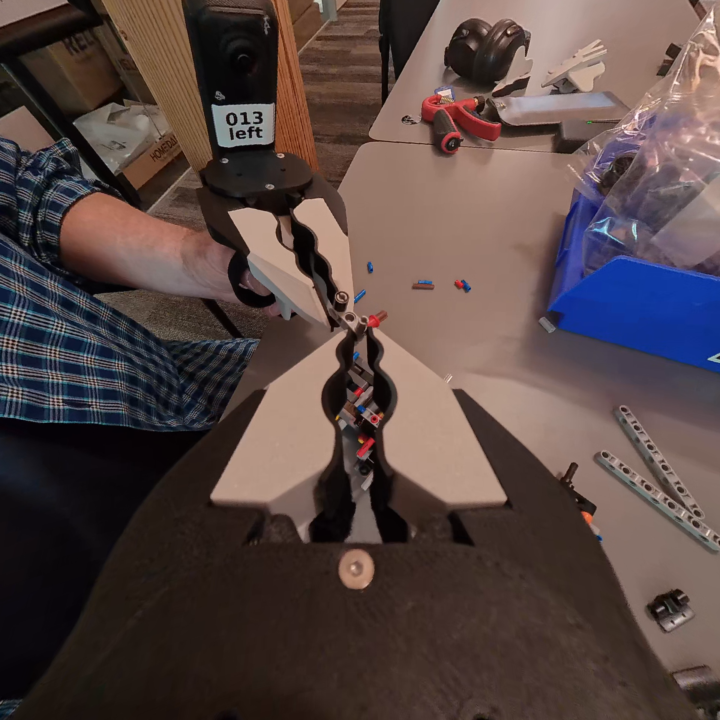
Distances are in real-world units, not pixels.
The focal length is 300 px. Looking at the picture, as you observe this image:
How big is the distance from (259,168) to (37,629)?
1.113 feet

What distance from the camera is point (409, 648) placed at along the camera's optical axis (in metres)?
0.041

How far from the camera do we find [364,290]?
34.4cm

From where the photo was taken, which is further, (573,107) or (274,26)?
(573,107)

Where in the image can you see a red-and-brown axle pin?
(376,318)

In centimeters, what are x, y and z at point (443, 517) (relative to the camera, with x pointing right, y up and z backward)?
(1.7, -3.1, -6.0)

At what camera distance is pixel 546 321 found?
0.301m

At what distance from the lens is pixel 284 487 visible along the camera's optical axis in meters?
0.066

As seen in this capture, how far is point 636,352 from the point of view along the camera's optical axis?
28.5 centimetres

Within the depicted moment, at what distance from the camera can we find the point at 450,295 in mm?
337

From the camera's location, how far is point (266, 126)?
20.9cm

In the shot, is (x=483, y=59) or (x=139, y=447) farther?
(x=483, y=59)

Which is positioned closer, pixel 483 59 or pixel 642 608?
pixel 642 608

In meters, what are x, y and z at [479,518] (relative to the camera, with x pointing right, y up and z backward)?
(0.024, -0.032, -0.061)

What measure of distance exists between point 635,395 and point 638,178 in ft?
0.582

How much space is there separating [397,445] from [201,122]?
599mm

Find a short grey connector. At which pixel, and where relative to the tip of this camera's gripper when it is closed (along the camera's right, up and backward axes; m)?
(350, 317), offset (-0.005, 0.007, -0.002)

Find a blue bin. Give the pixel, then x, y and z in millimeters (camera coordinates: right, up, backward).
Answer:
[642, 311], at (227, 39, -243)

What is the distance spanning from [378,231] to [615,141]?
9.47 inches

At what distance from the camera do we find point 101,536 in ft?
0.743
